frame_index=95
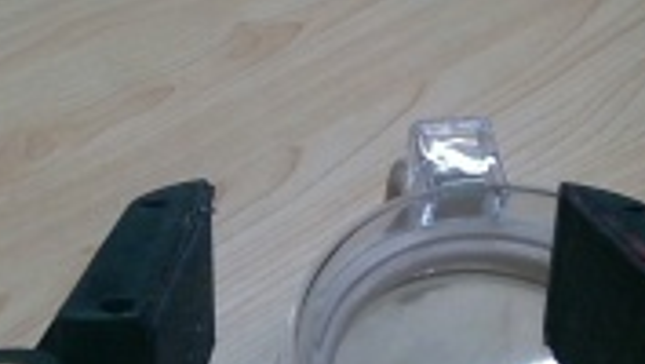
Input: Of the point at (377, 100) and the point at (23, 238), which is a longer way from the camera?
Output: the point at (377, 100)
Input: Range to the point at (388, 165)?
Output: around 11.6 inches
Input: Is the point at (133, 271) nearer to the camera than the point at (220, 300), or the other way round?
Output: the point at (133, 271)
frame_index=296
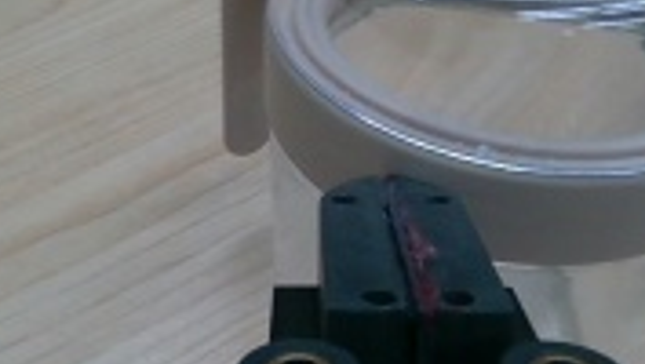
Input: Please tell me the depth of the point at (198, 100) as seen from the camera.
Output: around 10.2 inches
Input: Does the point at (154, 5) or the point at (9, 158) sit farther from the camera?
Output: the point at (154, 5)
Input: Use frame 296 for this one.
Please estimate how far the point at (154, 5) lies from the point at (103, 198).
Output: around 4.1 inches
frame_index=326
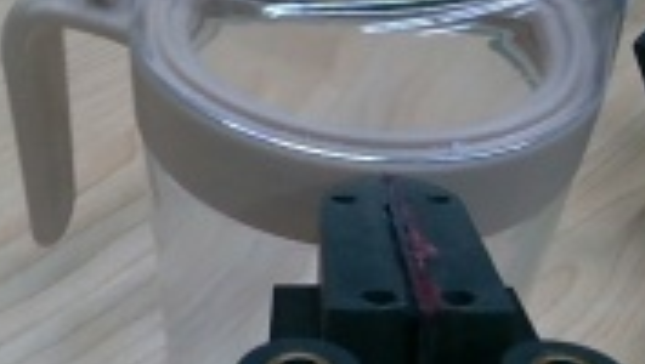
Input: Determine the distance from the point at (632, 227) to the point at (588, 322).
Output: around 1.7 inches
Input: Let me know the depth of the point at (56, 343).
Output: around 7.5 inches
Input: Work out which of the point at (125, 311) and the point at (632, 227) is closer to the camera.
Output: the point at (125, 311)
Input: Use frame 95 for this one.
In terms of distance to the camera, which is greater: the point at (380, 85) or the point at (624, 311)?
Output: the point at (380, 85)
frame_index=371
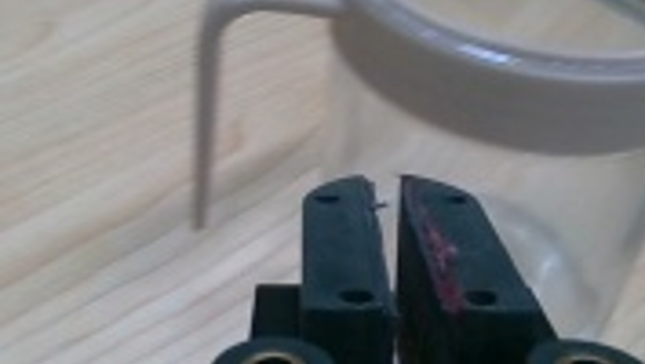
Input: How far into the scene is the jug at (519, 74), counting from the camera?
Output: around 5.1 inches
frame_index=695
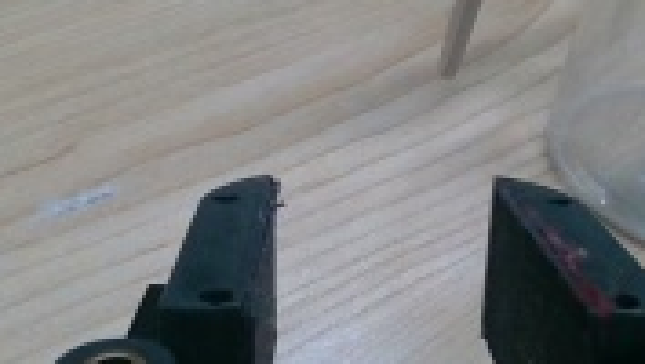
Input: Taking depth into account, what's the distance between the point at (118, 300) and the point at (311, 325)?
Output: around 1.6 inches
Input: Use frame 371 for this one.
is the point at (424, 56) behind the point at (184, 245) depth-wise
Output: no
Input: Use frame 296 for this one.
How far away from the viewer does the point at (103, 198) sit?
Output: around 8.8 inches
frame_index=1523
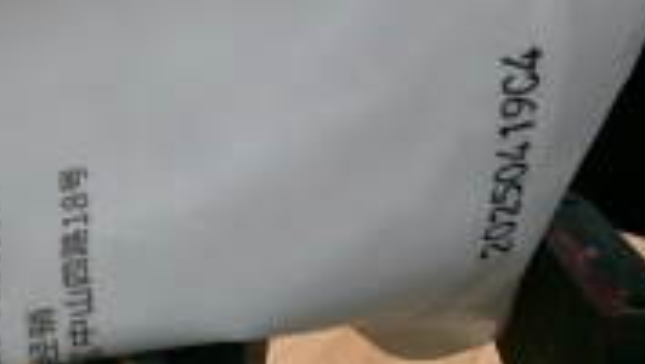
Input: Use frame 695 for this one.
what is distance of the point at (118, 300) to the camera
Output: around 6.5 inches
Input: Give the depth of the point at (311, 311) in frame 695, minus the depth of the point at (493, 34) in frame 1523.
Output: 3.8 inches
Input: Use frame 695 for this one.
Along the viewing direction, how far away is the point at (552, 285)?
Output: around 3.3 inches
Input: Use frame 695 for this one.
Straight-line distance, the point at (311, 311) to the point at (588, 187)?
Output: around 3.0 inches
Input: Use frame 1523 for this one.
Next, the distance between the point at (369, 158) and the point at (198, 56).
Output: around 0.7 inches
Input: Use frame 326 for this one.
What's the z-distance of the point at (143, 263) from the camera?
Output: around 8.3 inches
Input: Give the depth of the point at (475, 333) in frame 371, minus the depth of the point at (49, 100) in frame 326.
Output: -3.0 inches
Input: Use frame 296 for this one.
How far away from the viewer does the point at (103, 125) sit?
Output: around 9.8 inches
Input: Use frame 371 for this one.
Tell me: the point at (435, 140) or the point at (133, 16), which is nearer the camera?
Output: the point at (435, 140)
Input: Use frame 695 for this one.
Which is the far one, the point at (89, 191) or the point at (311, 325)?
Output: the point at (89, 191)
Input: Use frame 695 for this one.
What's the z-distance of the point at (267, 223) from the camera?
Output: around 3.6 inches
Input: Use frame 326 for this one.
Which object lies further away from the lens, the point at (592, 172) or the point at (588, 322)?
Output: the point at (592, 172)
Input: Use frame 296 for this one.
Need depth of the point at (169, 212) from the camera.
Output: around 8.7 inches
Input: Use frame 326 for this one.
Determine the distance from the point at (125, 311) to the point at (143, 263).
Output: around 0.7 inches
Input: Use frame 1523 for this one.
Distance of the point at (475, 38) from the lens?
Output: around 2.7 inches
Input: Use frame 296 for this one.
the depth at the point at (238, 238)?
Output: around 8.4 inches
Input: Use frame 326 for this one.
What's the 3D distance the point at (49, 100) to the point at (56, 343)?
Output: around 2.7 inches
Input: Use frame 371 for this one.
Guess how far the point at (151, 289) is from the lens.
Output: around 8.3 inches
